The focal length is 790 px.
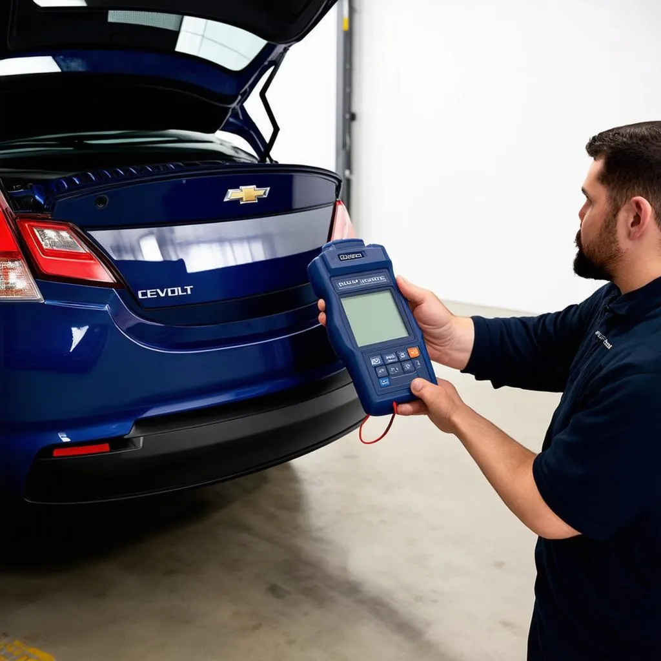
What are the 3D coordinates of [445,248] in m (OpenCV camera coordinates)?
(0.77, -0.56, 5.36)

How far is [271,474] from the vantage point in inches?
108

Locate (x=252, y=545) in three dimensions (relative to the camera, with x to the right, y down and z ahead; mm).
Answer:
(-223, 615, 2275)

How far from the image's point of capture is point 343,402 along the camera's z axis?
199cm

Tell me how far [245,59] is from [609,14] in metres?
2.57

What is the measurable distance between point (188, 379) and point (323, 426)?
0.37 m

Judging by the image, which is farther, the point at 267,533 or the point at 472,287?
the point at 472,287

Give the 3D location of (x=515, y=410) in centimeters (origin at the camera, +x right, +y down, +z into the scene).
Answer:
(81, 35, 349)

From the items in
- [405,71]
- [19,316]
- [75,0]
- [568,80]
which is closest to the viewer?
[19,316]

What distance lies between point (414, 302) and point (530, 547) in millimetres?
988

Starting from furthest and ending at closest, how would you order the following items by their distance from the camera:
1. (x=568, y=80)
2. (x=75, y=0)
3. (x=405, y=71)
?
(x=405, y=71) → (x=568, y=80) → (x=75, y=0)

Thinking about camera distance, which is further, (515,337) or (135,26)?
(135,26)

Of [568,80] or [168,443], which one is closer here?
[168,443]

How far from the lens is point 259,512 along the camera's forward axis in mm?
2473

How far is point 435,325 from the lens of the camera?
1705 millimetres

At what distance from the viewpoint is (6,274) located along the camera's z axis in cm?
166

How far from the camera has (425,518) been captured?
2445 mm

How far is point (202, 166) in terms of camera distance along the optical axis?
189 centimetres

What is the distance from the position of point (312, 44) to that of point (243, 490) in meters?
4.58

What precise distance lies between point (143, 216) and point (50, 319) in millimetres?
313

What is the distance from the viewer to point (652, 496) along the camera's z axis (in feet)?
3.77

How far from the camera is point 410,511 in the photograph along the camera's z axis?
8.16 ft

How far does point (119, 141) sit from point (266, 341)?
1.03m
